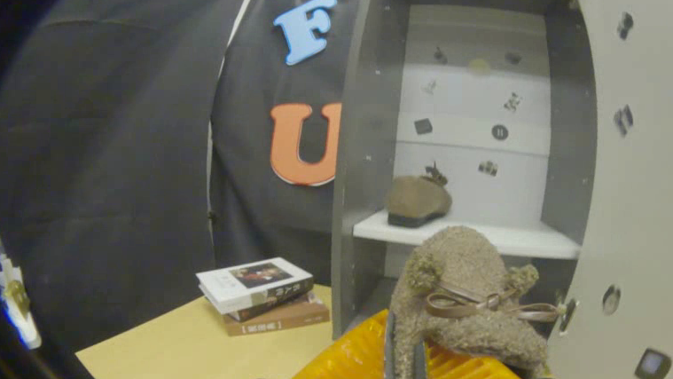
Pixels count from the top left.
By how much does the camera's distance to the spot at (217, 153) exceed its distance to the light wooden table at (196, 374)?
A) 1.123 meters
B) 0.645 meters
B
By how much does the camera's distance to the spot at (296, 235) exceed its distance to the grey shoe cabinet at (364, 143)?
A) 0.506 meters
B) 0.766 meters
A
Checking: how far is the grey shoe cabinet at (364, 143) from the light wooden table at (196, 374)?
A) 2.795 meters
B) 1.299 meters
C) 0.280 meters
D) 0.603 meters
D
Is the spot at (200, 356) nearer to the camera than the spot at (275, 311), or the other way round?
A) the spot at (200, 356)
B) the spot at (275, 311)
A
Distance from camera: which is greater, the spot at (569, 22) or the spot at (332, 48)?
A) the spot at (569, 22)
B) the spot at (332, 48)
B
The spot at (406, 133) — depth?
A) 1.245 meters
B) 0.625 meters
B
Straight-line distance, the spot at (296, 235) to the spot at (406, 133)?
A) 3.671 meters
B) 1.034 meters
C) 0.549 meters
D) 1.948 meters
C
